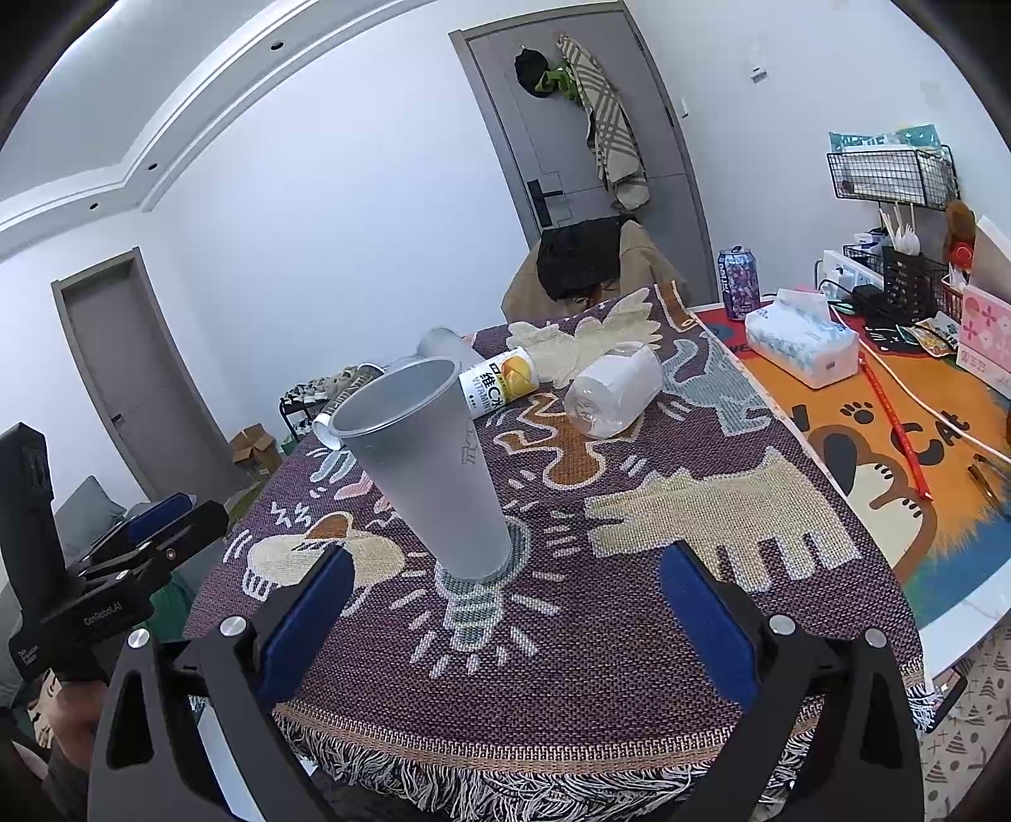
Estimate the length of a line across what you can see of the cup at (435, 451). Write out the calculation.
Real size ≈ 15.5 cm
Edge pixels: (380, 377), (510, 550)
Size in pixels = sqrt((510 - 380)^2 + (550 - 377)^2) = 216 px
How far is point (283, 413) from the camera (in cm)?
209.3
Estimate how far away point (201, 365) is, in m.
2.177
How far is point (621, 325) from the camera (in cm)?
60.8
